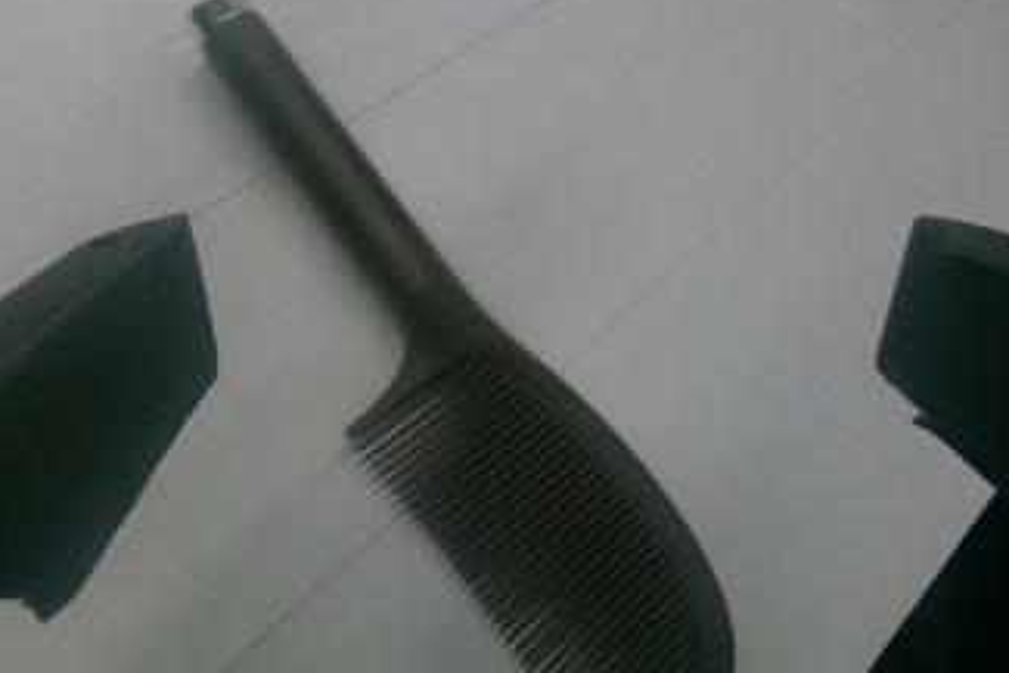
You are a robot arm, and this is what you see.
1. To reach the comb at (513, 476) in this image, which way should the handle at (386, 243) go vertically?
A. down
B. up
A.
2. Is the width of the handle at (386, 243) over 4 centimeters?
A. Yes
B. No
B.
